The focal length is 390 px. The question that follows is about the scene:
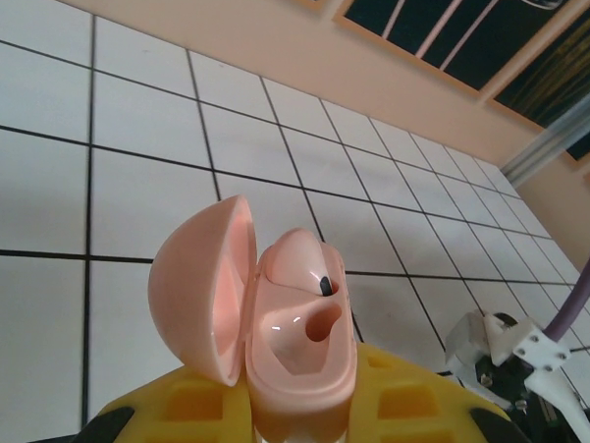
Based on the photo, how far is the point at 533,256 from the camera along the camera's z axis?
0.627m

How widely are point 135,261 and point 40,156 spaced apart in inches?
3.93

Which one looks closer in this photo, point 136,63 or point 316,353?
point 316,353

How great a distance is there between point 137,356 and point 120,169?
0.144 metres

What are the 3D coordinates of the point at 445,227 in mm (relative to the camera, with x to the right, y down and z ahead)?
(201, 8, 523)

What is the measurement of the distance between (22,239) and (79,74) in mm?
179

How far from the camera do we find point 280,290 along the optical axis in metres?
0.082

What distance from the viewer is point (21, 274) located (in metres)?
0.207

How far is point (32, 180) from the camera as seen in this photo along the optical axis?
0.246 meters

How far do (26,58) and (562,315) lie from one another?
0.406m

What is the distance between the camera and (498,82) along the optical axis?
65.2 cm

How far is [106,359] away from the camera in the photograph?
204mm

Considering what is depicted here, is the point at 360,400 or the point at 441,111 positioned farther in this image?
the point at 441,111

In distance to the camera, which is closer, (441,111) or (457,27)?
(457,27)

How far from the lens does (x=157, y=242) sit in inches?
10.53

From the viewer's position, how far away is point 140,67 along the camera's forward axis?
0.384 meters

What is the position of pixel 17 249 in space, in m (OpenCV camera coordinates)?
(-0.157, 0.016, 0.214)

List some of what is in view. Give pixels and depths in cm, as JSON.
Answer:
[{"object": "open pink case", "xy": [300, 352], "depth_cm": 7.6}, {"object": "empty socket", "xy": [317, 326], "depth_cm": 8.1}]
